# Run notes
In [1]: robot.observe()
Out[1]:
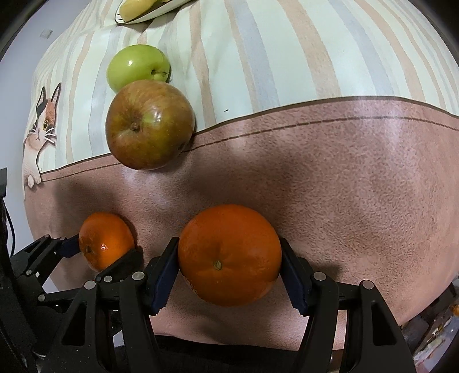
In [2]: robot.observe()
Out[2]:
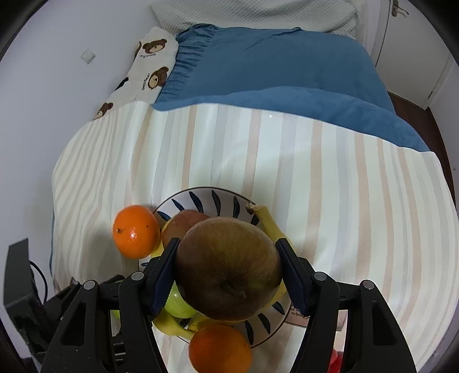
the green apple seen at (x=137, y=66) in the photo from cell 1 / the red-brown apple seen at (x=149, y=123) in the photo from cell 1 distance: 6.9 centimetres
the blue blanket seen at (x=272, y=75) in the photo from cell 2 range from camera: 63.0 centimetres
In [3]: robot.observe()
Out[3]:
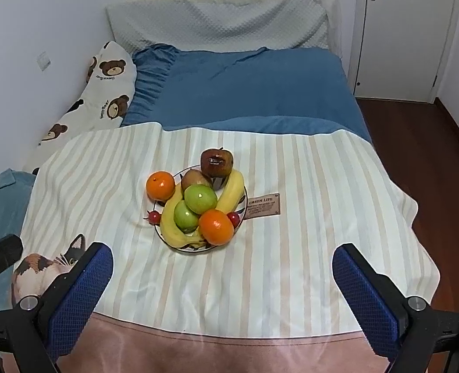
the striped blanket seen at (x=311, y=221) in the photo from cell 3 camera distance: 46.7 centimetres
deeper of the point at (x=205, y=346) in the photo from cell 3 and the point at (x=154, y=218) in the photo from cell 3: the point at (x=154, y=218) in the photo from cell 3
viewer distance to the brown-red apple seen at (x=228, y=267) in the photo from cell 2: 7.9 centimetres
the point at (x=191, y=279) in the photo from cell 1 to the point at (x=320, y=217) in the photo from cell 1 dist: 8.5 centimetres
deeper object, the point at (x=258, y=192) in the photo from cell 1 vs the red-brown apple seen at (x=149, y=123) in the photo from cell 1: the point at (x=258, y=192) in the photo from cell 1
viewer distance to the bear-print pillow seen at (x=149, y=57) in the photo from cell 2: 74.6 centimetres
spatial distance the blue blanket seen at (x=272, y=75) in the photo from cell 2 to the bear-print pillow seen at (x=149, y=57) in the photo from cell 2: 74.0 centimetres
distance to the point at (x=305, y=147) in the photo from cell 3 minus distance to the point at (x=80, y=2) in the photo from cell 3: -55.9 centimetres
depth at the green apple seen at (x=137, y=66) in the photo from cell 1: 10.2 centimetres
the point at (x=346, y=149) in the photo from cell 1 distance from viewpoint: 8.6 centimetres
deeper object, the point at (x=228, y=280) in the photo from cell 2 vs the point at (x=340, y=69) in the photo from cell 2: the point at (x=340, y=69) in the photo from cell 2
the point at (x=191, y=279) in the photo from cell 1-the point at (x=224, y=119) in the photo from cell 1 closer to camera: the point at (x=191, y=279) in the photo from cell 1
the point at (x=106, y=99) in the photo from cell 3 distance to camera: 128.5 centimetres
